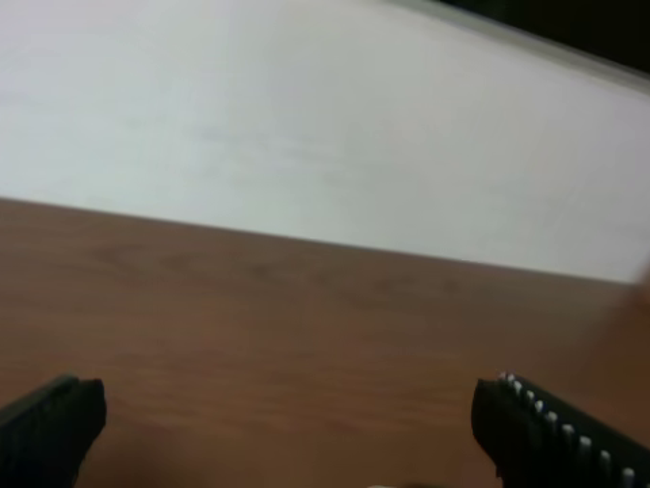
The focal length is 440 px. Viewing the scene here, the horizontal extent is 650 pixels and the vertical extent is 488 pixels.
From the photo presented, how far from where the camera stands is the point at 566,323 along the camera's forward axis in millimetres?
792

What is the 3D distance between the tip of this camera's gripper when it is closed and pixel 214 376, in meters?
0.369

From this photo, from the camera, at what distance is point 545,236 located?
35.32 inches

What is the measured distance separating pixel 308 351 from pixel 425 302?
0.250 metres

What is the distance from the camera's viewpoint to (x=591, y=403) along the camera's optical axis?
0.617m

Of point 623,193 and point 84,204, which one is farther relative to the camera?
point 623,193

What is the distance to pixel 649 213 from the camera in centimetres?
95.0

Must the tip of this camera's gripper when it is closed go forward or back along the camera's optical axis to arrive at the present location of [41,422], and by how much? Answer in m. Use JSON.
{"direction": "back", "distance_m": 0.021}

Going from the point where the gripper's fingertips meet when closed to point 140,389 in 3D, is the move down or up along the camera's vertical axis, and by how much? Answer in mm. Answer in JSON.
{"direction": "down", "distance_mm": 100}

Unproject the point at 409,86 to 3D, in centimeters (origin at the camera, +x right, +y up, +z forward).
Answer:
(11.9, 22.5, 63.7)

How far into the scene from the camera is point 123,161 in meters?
0.575

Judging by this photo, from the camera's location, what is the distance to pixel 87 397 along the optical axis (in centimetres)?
9.2

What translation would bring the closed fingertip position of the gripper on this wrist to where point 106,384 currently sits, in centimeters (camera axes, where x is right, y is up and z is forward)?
(-19.0, -9.3, 28.8)

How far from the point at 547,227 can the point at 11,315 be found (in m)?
0.885

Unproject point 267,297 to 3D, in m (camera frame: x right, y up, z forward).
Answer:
(-0.076, -0.069, 0.567)

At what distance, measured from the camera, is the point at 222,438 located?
0.382 m

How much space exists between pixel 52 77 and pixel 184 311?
31.9cm

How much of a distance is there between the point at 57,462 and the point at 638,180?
1048 millimetres

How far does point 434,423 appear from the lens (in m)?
0.487

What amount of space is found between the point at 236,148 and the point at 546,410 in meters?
0.580

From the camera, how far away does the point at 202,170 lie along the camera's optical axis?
613 mm

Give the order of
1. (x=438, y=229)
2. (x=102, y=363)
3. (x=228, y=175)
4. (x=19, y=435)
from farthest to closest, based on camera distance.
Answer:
(x=438, y=229) → (x=228, y=175) → (x=102, y=363) → (x=19, y=435)

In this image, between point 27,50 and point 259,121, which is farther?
point 259,121

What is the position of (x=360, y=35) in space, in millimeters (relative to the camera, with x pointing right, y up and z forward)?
(46, 272, 579)

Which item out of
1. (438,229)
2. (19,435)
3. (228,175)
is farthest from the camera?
(438,229)

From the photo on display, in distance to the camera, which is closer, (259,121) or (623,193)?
(259,121)

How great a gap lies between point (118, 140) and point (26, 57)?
0.133 m
